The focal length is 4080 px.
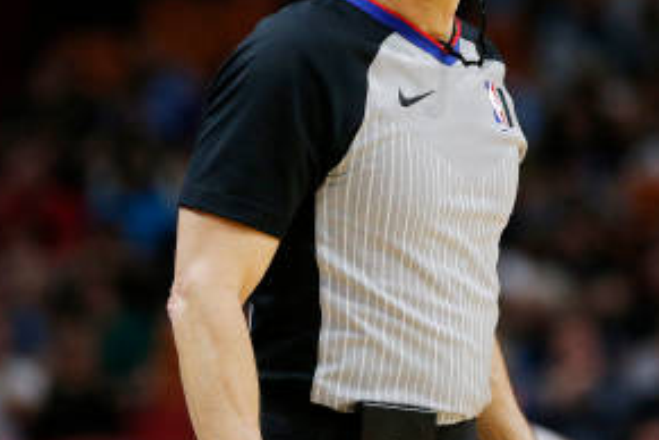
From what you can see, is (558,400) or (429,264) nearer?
(429,264)

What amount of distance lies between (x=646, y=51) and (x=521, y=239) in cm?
323

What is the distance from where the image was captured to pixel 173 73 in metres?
29.1

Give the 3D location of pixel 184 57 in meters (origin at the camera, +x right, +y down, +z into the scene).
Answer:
(-1.08, -1.21, 30.45)

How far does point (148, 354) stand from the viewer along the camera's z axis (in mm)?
25489

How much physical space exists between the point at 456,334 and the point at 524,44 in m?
23.6

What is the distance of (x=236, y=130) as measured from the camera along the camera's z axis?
5.94 meters

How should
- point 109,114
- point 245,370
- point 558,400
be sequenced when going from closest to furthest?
point 245,370
point 558,400
point 109,114

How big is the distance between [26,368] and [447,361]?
62.4ft

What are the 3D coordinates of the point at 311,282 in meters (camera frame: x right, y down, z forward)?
(-0.03, 0.09, 6.14)

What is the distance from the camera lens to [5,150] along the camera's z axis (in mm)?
29043

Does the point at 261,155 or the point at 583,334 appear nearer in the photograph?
the point at 261,155

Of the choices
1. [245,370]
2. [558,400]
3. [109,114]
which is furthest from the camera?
[109,114]

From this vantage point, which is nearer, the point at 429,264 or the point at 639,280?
the point at 429,264

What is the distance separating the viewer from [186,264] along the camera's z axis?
585 centimetres

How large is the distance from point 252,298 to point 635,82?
70.9 feet

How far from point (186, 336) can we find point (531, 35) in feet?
78.9

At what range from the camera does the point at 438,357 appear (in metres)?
6.18

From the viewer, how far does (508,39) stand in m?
29.8

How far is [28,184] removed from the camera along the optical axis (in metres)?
27.8

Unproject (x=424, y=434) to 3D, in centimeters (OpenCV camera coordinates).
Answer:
(14, 32, 609)

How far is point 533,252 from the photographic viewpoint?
2524 centimetres

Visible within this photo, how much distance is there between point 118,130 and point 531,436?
21.3m
